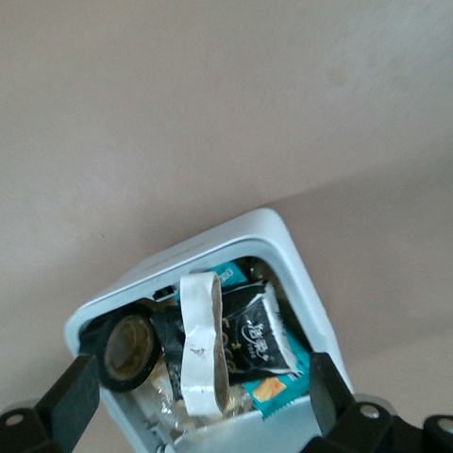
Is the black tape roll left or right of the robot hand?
left
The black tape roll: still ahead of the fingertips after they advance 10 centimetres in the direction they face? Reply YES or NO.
NO
